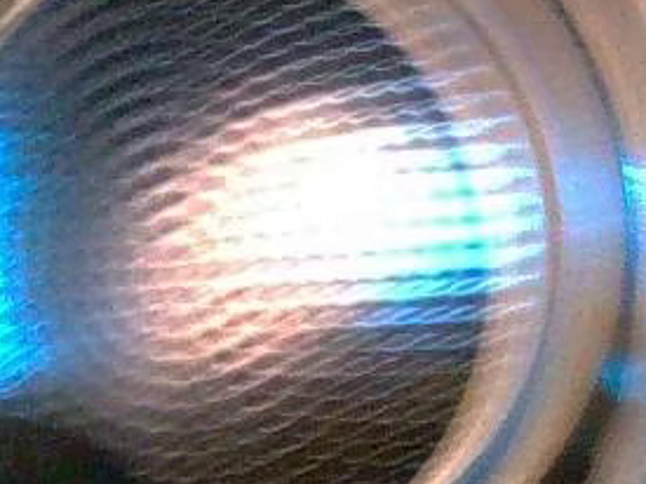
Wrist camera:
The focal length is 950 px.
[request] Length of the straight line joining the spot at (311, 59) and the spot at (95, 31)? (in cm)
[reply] 10.8cm.
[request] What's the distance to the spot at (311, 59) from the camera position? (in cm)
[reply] 44.8cm.
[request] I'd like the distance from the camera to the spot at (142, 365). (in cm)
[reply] 45.6cm.
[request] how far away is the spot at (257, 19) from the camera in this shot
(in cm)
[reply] 45.3cm.
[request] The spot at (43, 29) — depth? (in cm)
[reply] 46.5cm.
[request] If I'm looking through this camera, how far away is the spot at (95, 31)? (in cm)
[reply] 46.6cm.
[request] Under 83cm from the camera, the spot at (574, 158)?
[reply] Yes.
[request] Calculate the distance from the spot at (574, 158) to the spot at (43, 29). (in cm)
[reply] 25.5cm.
